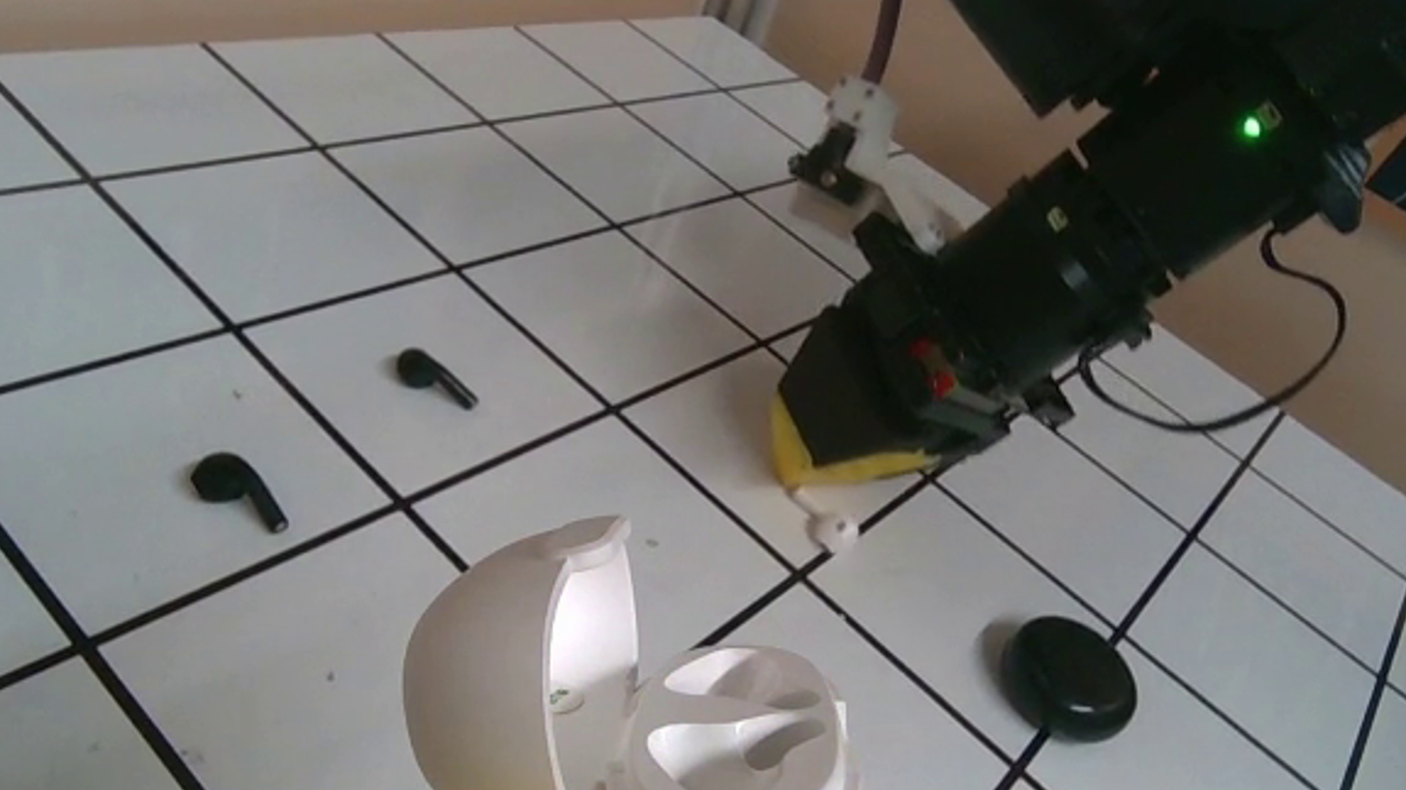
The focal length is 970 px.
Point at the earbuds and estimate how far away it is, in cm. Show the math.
Position in the image: (238, 487)
Endpoints: (196, 466), (280, 506)
Size in the image = √((280 − 196)² + (506 − 466)²) = 93 px
Real size ≈ 2.9 cm
Depth = focal length × real size ÷ size in the image = 970 × 2.9 ÷ 93 = 30.2 cm
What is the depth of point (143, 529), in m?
0.280
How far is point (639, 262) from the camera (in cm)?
46.4
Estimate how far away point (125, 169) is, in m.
0.387
